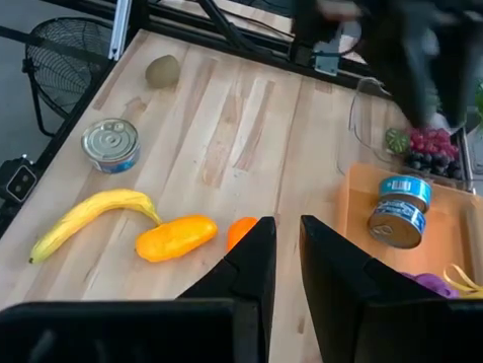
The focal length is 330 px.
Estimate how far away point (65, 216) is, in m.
0.462
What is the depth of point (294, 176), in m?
0.599
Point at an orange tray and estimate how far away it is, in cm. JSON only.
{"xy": [459, 242], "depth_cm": 58.6}
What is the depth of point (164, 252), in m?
0.452
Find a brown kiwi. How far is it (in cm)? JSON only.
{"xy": [164, 70], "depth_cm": 62.2}
